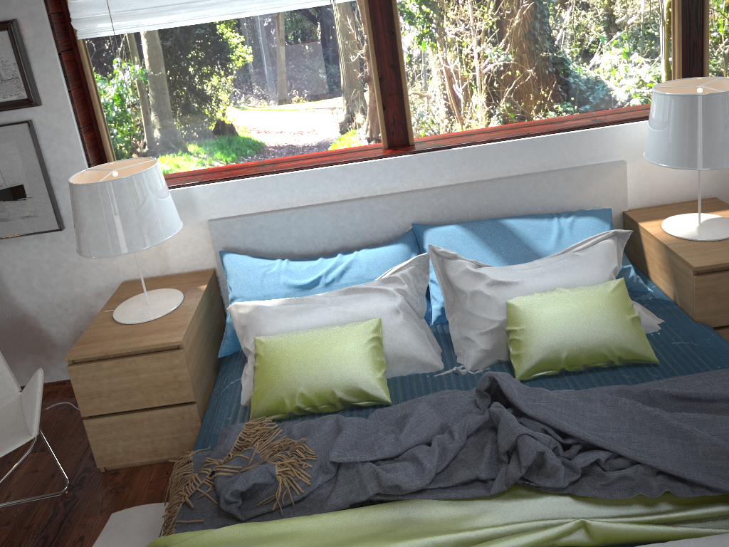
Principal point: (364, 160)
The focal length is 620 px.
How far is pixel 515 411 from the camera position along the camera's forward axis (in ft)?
5.64

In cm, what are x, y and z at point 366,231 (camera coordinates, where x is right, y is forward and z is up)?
(1, 278, -32)

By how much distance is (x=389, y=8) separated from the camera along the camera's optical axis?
2.70 meters

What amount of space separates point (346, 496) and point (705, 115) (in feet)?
5.79

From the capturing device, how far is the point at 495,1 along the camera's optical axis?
271 centimetres

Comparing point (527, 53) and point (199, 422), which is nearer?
point (199, 422)

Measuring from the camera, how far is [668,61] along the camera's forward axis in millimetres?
2807

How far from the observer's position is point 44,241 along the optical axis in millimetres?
2789

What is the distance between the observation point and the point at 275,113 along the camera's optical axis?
2.81 metres

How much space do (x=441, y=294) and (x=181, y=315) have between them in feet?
3.39

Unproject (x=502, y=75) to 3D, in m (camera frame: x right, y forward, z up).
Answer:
(0.62, 2.80, 0.39)

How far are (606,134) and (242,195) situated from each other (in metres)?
1.64

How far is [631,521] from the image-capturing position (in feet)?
4.73

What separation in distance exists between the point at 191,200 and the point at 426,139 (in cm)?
109

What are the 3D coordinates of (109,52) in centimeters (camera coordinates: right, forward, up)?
(-112, 272, 47)

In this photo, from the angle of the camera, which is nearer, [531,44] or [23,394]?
[23,394]

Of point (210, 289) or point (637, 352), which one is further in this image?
point (210, 289)

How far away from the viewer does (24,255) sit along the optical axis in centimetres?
280

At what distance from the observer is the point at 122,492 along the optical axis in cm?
227

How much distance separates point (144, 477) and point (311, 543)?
112 cm

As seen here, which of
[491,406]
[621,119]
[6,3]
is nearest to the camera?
[491,406]

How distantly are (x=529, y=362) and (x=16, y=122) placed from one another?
7.33ft

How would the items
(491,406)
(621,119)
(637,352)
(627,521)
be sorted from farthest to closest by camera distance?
(621,119), (637,352), (491,406), (627,521)
